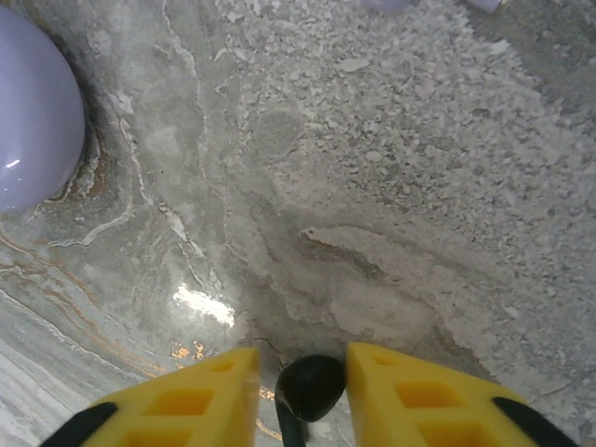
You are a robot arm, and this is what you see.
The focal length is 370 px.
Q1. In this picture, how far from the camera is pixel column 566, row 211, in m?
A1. 0.077

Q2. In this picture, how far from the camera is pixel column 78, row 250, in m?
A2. 0.103

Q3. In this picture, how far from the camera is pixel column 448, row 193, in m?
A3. 0.081

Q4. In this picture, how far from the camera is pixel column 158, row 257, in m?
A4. 0.098

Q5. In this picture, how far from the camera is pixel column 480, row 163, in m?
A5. 0.079

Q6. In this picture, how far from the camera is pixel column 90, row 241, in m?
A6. 0.101

